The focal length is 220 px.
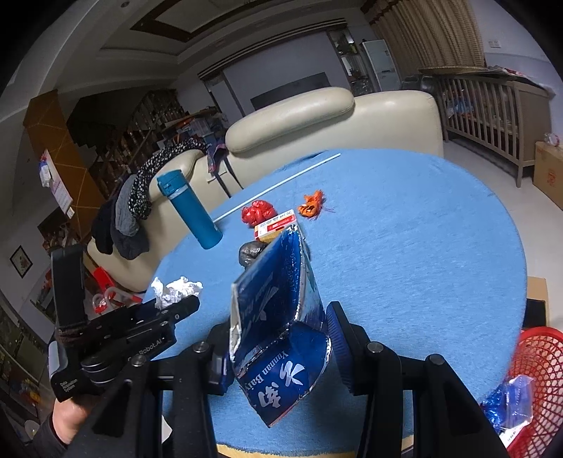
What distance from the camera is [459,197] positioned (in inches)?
11.94

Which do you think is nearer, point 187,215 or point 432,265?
point 432,265

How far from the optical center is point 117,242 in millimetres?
1036

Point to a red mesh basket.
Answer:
(538,381)

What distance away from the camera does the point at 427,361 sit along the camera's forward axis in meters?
0.063

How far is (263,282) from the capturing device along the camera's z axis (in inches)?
3.74

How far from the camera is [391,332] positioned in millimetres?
204

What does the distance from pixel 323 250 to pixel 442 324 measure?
0.221 metres

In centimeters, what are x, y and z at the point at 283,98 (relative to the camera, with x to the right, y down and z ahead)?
(-2.3, -303.7, 365.6)

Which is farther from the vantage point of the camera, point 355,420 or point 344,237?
point 344,237

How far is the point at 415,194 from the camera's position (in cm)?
36.6

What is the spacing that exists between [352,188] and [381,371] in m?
0.470

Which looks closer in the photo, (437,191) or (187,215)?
(437,191)

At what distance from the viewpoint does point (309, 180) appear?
0.607 m

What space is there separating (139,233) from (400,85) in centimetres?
454.7

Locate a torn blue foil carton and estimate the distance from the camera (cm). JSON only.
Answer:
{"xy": [282, 317], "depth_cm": 9.3}

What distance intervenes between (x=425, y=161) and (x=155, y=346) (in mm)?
637

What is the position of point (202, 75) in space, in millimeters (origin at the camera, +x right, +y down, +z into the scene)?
(-1726, -3608, 3236)

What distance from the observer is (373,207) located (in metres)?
0.389
